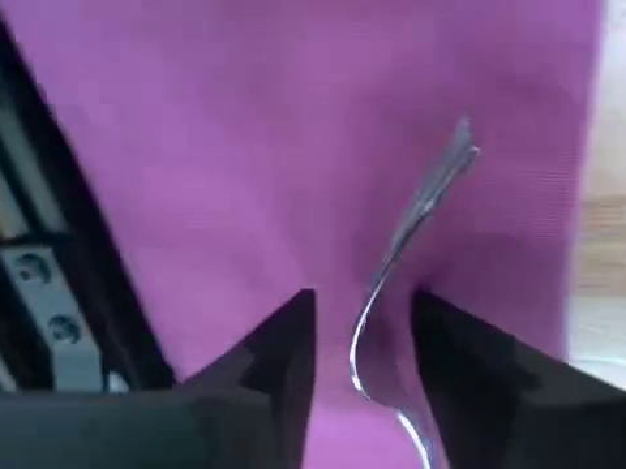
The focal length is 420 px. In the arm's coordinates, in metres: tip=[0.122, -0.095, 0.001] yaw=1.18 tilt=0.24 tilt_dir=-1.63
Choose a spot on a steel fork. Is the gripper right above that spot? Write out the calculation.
Steel fork: pixel (414, 228)
Where the gripper would land: (373, 304)
Gap right in the image ~ 0.009 m
Gap up in the image ~ 0.023 m
Image right, in the arm's axes = (cos(yaw), sin(yaw)) = (cos(1.18), sin(1.18)) = (0.381, 0.925)
Image up, in the arm's axes = (-sin(yaw), cos(yaw)) = (-0.925, 0.381)
Move = gap right * image right + gap up * image up = 0.009 * (0.381, 0.925) + 0.023 * (-0.925, 0.381) = (-0.018, 0.017) m
Target = tip + move = (0.122, -0.095) + (-0.018, 0.017) = (0.104, -0.078) m
Length of the move = sqrt((-0.018)**2 + 0.017**2) = 0.025 m
Lined up (within 0.02 m)? 0.025 >= 0.02, so no
